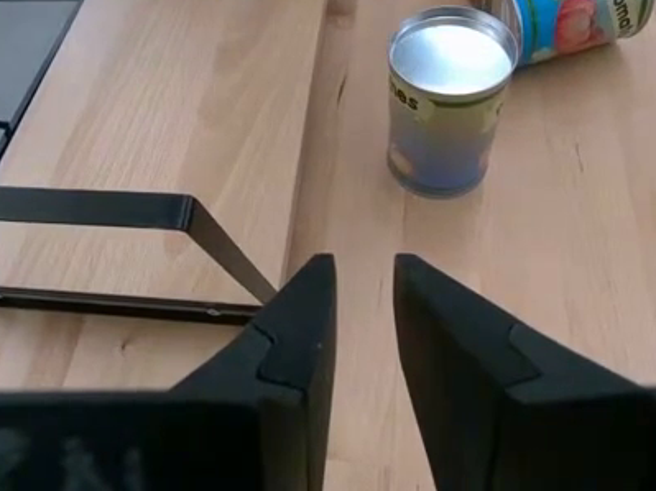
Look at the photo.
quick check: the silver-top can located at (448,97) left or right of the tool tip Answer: right
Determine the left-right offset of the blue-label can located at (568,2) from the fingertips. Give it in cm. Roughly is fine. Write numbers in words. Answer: right by fifteen centimetres
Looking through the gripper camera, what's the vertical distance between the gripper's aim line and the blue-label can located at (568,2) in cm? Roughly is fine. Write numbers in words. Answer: up by five centimetres
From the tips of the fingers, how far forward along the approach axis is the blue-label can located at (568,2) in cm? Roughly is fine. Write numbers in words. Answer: twenty-eight centimetres
